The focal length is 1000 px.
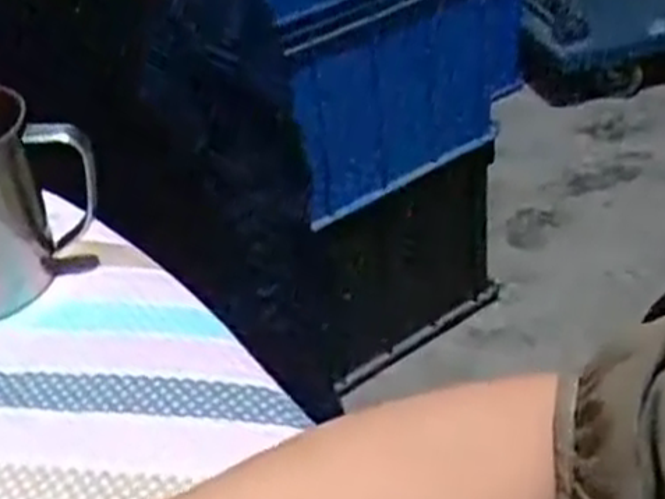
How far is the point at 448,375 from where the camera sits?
166.5cm

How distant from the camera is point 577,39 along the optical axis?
2.425 metres

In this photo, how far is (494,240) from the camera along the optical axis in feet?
6.293

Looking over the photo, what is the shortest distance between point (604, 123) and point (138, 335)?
1.915 m

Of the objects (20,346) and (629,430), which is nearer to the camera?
(629,430)

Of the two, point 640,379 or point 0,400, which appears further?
point 0,400

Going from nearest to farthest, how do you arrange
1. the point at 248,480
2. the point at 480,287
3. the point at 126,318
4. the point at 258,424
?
the point at 248,480 → the point at 258,424 → the point at 126,318 → the point at 480,287

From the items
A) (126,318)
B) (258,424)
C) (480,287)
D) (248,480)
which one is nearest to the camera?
(248,480)

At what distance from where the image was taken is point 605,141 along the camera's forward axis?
82.52 inches

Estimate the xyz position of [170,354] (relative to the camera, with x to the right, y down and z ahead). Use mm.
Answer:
(-74, 48, 456)

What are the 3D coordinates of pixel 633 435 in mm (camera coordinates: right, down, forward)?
(90, 56, 305)

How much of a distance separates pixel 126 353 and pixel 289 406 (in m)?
0.094

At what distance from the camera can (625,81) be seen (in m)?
2.372

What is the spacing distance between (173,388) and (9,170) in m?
0.140

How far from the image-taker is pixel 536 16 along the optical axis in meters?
2.417

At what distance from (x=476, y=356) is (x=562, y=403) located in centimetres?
139.0

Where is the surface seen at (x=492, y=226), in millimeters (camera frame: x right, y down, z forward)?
(300, -43, 1893)

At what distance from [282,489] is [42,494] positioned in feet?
0.419

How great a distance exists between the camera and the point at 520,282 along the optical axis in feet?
6.069

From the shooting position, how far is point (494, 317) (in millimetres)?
1771

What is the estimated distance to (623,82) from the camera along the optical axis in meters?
2.386

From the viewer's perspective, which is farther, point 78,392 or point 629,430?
point 78,392

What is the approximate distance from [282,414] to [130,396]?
6.6 cm
